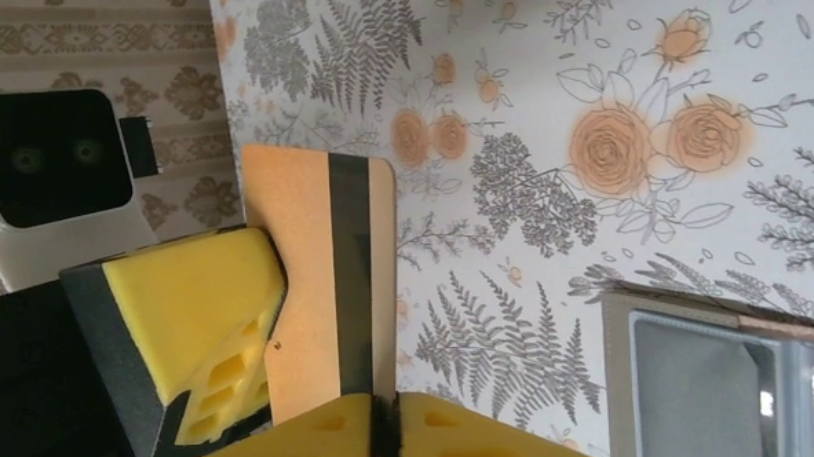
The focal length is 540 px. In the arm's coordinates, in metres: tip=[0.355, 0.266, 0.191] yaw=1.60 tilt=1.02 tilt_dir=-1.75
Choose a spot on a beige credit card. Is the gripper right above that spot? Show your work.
Beige credit card: at (294, 284)
Going straight down, the gripper lands at: (808, 238)
Offset right in the picture: about -0.032 m
Offset up in the picture: about 0.014 m (measured parallel to the ground, though from here the point appears below the landing spot)
Picture right, in the arm's axes = (cos(yaw), sin(yaw)) = (cos(1.60), sin(1.60)) = (-0.029, 1.000)
Picture up, in the arm's axes = (-sin(yaw), cos(yaw)) = (-1.000, -0.029)
Move = offset right * picture right + offset up * picture up = -0.032 * (-0.029, 1.000) + 0.014 * (-1.000, -0.029) = (-0.013, -0.032) m
New position = tip + move = (0.355, 0.266) + (-0.013, -0.032) = (0.342, 0.234) m
Distance to move = sqrt((-0.013)^2 + (-0.032)^2) = 0.035 m
Lined up (within 0.02 m)? 0.035 >= 0.02, so no
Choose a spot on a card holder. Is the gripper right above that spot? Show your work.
Card holder: at (719, 415)
Going straight down, the gripper lands at: (808, 238)
Offset right in the picture: about -0.015 m
Offset up in the picture: about -0.078 m
Picture right, in the arm's axes = (cos(yaw), sin(yaw)) = (cos(1.60), sin(1.60)) = (-0.029, 1.000)
Picture up, in the arm's axes = (-sin(yaw), cos(yaw)) = (-1.000, -0.029)
Move = offset right * picture right + offset up * picture up = -0.015 * (-0.029, 1.000) + (-0.078) * (-1.000, -0.029) = (0.078, -0.013) m
New position = tip + move = (0.355, 0.266) + (0.078, -0.013) = (0.433, 0.253) m
Distance to move = sqrt(0.078^2 + (-0.013)^2) = 0.079 m
Lined up (within 0.02 m)? 0.079 >= 0.02, so no
